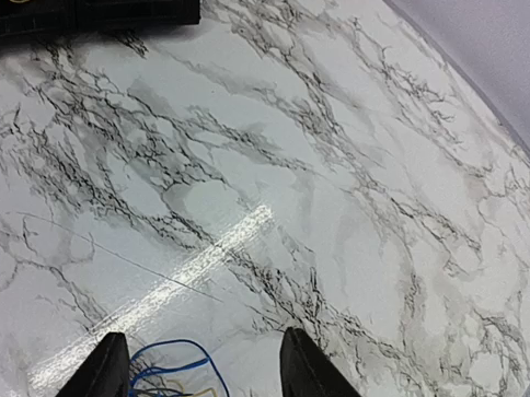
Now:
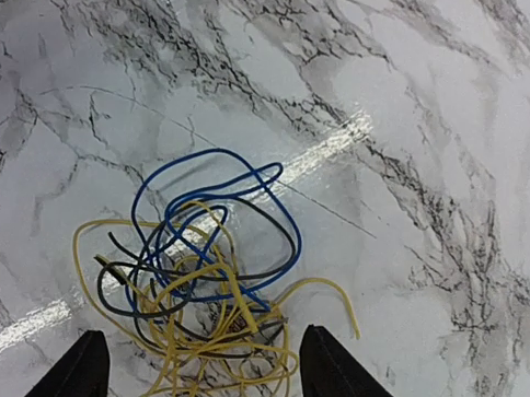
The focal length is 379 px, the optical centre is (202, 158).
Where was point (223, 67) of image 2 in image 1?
[110, 197]
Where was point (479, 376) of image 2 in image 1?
hidden
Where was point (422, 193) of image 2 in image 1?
[254, 268]
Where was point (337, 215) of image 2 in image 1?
[193, 290]
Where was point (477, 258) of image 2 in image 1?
[306, 308]
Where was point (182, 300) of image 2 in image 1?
hidden
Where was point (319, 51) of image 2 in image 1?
[174, 181]
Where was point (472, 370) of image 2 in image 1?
hidden
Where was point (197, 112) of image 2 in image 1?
[95, 229]
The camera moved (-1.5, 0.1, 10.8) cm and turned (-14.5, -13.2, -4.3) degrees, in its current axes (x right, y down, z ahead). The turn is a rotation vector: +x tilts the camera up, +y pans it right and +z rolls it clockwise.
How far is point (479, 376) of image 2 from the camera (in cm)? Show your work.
Same point in image 1: hidden, so can't triangulate
Depth by eye ~ 16.0 cm
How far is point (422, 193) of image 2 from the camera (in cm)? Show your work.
Same point in image 1: (254, 268)
Lens distortion: too large to triangulate
Depth by eye ~ 18.3 cm
